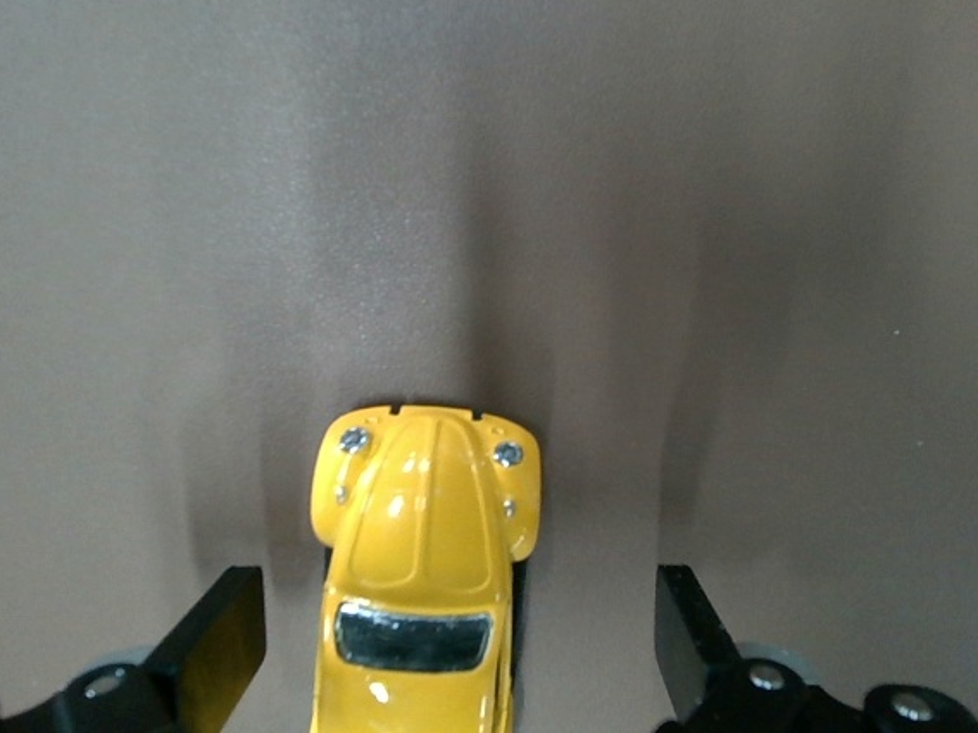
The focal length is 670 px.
<question>Need the left-right offset of the tiny yellow beetle toy car at pixel (421, 570) wrt the fingertips. Give it in cm. Format: JSON Use signs: + is left.</question>
<answer>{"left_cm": 0.5}</answer>
<question>wrist camera vertical offset from the gripper axis to the tiny yellow beetle toy car at pixel (421, 570)
Give it in cm. Format: JSON Use signs: + is up.</question>
<answer>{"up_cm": 1.9}</answer>
